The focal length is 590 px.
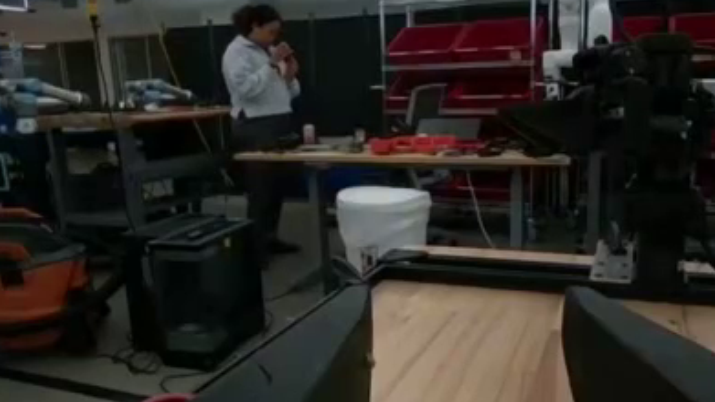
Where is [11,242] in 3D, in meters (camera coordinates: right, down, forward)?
(-1.425, 0.173, 2.615)

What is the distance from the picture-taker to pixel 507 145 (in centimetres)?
297.6

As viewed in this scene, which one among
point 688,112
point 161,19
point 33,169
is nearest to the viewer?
point 688,112

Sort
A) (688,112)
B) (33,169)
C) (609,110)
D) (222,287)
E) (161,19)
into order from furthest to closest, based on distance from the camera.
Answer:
(161,19)
(33,169)
(222,287)
(688,112)
(609,110)

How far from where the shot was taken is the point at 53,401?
2.21m

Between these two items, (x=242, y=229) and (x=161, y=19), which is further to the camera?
(x=161, y=19)

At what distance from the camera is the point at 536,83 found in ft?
11.14

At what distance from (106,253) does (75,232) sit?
430 mm

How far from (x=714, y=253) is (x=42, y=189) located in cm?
361.1

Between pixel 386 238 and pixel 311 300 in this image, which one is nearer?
pixel 386 238

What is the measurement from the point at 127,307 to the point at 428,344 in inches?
91.84

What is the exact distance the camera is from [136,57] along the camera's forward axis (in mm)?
5000

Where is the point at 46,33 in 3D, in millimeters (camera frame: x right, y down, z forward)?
(-2445, -1326, 5004)

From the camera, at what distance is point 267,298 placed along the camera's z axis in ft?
9.81

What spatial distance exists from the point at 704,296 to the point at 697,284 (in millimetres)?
33

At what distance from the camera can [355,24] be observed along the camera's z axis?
4.36 m

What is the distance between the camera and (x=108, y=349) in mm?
2637

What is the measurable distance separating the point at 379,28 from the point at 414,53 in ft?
2.46

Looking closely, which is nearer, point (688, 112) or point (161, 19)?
point (688, 112)

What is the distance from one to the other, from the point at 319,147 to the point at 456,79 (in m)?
0.99

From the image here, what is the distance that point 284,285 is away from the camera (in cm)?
315.7

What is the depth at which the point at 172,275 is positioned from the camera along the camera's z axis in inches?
94.75

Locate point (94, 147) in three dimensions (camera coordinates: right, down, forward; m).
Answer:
(-1.503, -0.309, 3.599)
